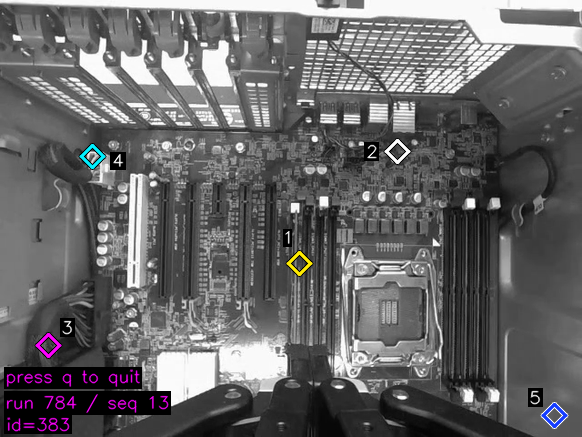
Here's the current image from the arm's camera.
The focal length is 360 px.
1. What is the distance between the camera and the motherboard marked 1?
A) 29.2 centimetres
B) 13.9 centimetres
A
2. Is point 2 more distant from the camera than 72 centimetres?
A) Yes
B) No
B
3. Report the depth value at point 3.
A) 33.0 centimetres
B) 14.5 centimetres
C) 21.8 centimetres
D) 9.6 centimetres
C
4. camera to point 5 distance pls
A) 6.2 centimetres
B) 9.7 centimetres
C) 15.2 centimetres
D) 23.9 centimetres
D
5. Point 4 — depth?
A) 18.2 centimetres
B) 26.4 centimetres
B
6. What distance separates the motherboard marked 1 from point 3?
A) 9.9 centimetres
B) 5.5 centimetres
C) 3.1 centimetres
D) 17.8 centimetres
D
